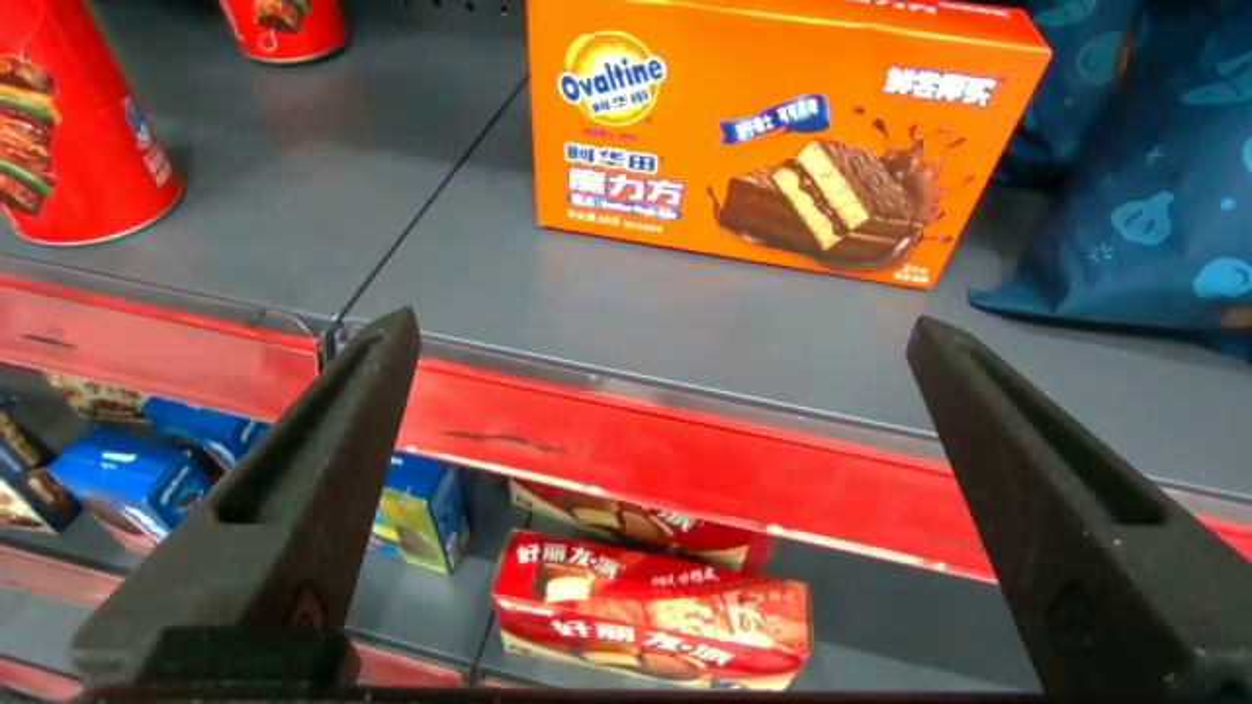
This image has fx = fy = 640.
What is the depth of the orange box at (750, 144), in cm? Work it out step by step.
Actual size ~ 18.0 cm
Endpoints: (533, 144), (1006, 144)
Size in the image = 1006 - 533 = 473 px
Distance = focal length * actual size / size in the image = 640 * 18.0 / 473 = 24.4 cm
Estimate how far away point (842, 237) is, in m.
0.269
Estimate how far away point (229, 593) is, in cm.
6.5
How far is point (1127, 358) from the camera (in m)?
0.259
